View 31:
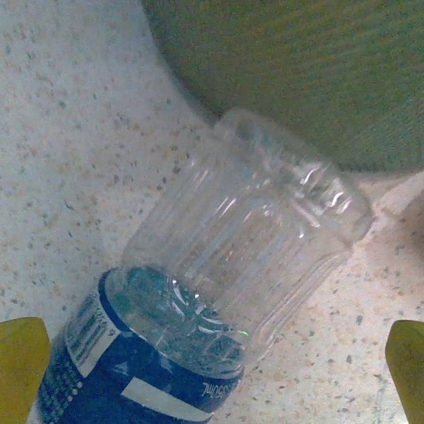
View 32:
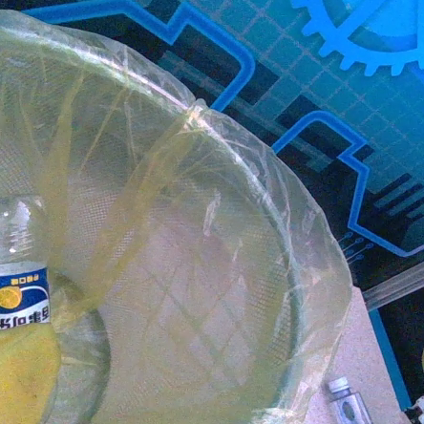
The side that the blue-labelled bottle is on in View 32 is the left.
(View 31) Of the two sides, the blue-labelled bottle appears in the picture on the right.
